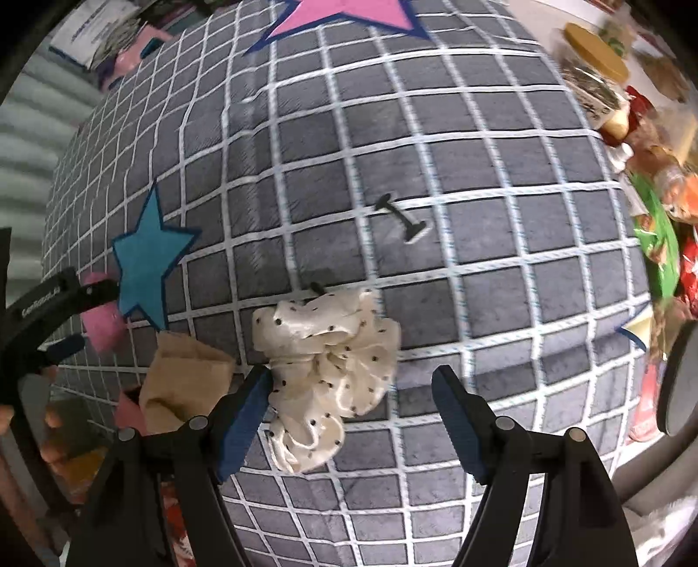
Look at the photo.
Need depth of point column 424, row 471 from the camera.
It's roughly 0.107 meters from the lens.

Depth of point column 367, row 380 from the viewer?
Approximately 0.106 meters.

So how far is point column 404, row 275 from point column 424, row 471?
0.094 meters or so.

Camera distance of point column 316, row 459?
That's 0.102 meters.

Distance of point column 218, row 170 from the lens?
Depth: 0.131 meters.

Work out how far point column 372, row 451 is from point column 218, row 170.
Around 0.172 meters, point to point.

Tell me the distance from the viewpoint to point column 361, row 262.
About 0.113 meters from the camera.

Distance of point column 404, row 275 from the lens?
Somewhere near 0.109 meters.

